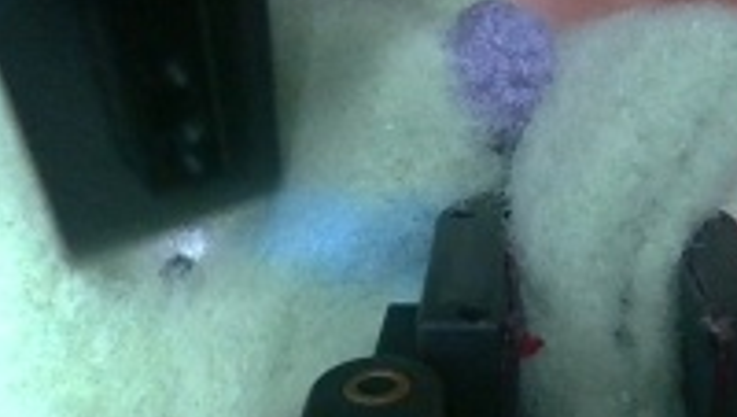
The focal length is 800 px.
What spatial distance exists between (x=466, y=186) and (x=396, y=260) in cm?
1.3

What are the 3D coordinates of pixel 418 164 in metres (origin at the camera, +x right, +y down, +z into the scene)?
(0.007, -0.005, 0.100)

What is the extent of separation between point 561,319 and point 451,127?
3.1 cm

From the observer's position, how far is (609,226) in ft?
0.271

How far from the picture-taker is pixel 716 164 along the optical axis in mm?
86

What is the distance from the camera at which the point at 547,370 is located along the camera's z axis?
79mm

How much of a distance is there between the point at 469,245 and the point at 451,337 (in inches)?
0.70

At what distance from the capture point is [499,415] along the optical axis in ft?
0.235

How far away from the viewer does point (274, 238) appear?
104mm

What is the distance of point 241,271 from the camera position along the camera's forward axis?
4.15 inches

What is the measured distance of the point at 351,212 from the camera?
0.101 m

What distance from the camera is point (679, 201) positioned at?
0.275ft

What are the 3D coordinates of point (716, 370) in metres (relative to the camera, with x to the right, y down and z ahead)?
(0.031, 0.015, 0.067)

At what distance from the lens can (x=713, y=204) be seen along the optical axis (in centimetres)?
8.7

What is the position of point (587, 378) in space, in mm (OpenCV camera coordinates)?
(22, 17, 78)
